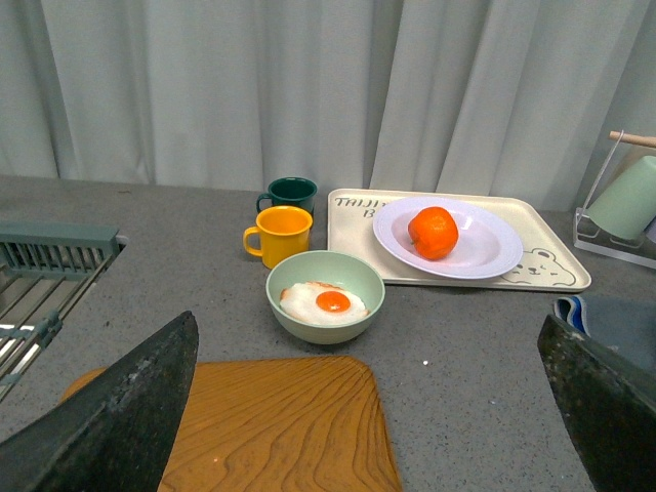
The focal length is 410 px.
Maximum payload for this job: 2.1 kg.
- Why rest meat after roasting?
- Resting lets the juices settle back through the meat, so less runs out when it's cut.
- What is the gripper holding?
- nothing
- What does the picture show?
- A gripper's two dark fingers reach over a grey tabletop set with mugs, a bowl with a fried egg, a fruit on a plate and tray, a wooden board and racks, in front of a grey curtain.
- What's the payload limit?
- The payload limit is 2.1 kg.
- What's the distance from my viewpoint to the point at <133, 244>? A rough figure will do. Tell me briefly.
- Around 61 centimetres.
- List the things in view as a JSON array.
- ["green mug", "yellow mug", "green bowl", "fried egg", "cream tray", "pale purple plate", "orange-red fruit", "brown wooden board", "dish rack", "light green cup", "slatted rack", "dark blue cloth", "grey curtain", "dark grey tabletop", "gripper fingers"]
